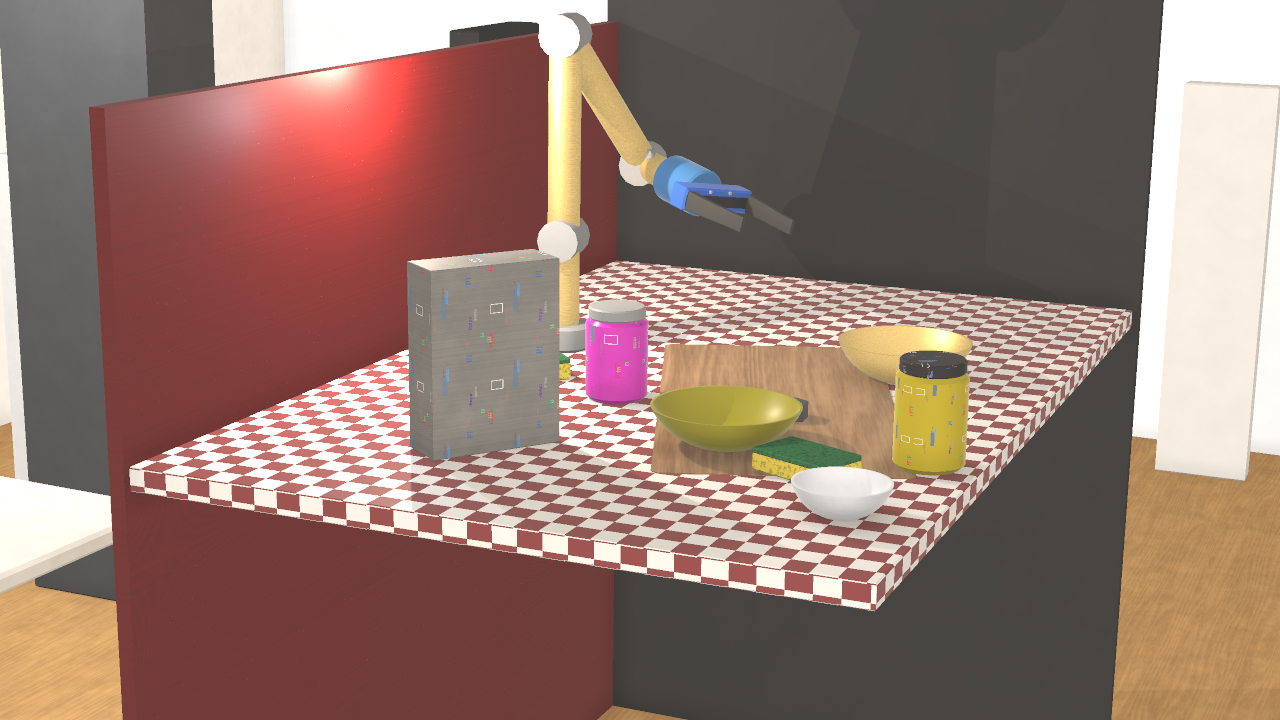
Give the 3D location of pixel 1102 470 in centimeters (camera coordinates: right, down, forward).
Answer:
(71.9, 17.2, 313.6)

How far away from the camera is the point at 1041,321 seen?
9.783 feet

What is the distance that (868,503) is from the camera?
6.722 feet

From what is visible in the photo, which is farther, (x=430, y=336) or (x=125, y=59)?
(x=125, y=59)

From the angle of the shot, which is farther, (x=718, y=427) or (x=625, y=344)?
(x=625, y=344)

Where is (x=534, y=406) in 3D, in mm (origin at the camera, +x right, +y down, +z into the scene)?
(-121, 53, 2315)

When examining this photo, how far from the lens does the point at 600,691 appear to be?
139.01 inches

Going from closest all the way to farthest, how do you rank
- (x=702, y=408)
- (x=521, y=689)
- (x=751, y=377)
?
(x=702, y=408), (x=751, y=377), (x=521, y=689)

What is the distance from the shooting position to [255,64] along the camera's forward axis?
6.093m

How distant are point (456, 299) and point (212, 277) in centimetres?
30.9

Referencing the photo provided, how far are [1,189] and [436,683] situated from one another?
6.504 feet

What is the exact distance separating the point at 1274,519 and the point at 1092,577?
1647mm

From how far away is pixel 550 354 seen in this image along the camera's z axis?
2.311m

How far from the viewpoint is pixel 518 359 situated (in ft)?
7.516

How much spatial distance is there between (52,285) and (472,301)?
6.412 feet

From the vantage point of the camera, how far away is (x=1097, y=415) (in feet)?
10.238

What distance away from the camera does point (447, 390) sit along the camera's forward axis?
2.253 meters

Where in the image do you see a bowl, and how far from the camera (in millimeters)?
(842,491), 2132 millimeters
